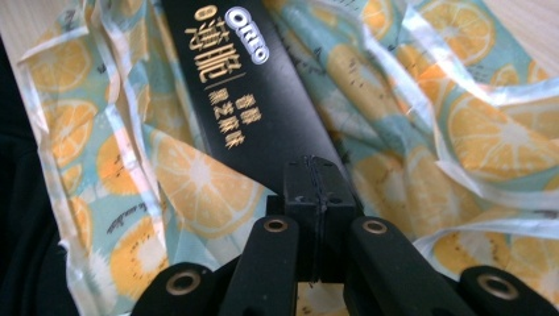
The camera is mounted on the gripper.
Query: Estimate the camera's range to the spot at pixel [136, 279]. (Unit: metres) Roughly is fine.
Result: approximately 0.16 metres
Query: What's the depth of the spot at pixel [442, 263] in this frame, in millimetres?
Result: approximately 143 millimetres
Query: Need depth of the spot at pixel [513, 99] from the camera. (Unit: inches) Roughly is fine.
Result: approximately 6 inches
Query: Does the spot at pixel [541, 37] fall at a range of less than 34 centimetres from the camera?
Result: yes
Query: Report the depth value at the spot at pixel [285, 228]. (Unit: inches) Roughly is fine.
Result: approximately 3 inches
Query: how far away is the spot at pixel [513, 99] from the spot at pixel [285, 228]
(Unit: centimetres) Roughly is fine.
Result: approximately 17 centimetres
